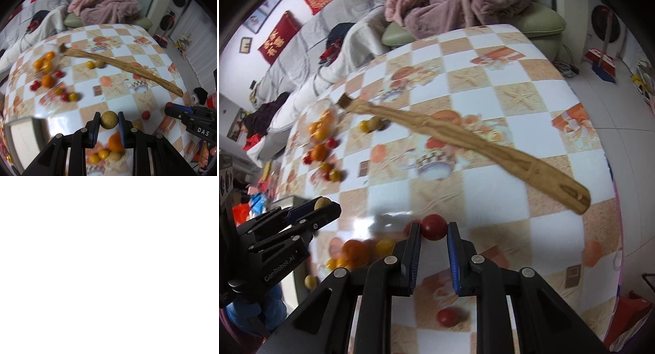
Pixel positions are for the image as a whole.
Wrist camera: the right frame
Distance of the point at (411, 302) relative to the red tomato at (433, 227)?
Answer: That's roughly 12.2 cm.
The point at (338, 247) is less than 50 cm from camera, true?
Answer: Yes.
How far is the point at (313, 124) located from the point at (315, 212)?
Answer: Roughly 28.9 cm.
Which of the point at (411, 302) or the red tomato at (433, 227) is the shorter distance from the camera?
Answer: The red tomato at (433, 227) sits closer.
